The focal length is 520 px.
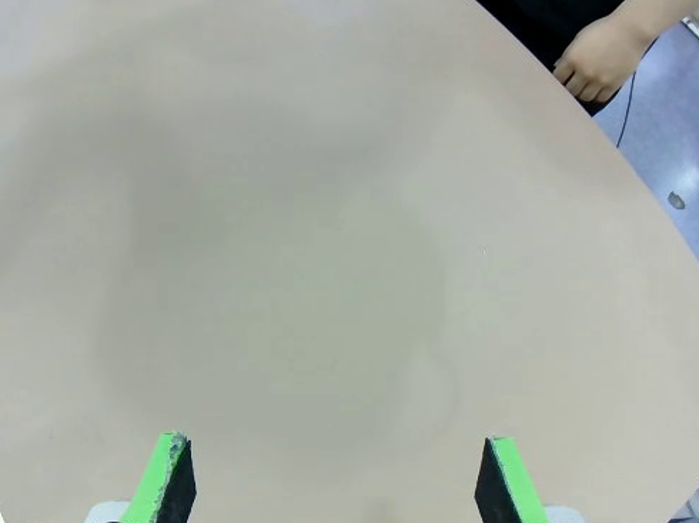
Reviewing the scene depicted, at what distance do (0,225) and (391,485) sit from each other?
34.9 centimetres

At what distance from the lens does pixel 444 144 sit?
1.389ft

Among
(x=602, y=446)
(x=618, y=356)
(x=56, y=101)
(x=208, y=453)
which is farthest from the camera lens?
(x=56, y=101)

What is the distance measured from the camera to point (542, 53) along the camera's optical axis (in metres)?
0.71

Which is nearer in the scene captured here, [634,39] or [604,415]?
[604,415]

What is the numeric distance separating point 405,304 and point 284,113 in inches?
7.49

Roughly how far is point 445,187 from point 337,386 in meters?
0.18

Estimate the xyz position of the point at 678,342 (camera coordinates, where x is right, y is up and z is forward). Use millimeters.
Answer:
(282, -63, 372)

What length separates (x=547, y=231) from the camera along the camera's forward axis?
0.40 metres

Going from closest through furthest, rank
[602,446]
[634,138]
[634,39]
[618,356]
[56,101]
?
[602,446], [618,356], [56,101], [634,39], [634,138]

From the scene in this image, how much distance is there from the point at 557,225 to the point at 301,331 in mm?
229

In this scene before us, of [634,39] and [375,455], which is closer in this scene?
[375,455]

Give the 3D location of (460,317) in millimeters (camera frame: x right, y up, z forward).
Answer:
(78, -38, 354)

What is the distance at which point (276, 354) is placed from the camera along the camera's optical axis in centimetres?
32.5

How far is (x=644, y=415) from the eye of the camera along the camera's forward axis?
339 millimetres

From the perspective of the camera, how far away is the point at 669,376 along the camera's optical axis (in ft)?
1.17

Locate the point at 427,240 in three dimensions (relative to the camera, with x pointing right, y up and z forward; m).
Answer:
(0.058, 0.016, 0.379)

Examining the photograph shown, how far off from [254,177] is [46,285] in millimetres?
176

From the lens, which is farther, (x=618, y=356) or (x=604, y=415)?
(x=618, y=356)

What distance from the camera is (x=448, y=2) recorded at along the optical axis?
0.53 m

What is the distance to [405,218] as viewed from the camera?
1.261 ft

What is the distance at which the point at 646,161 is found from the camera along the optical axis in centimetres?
174.0

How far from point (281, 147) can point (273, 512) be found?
0.27 m
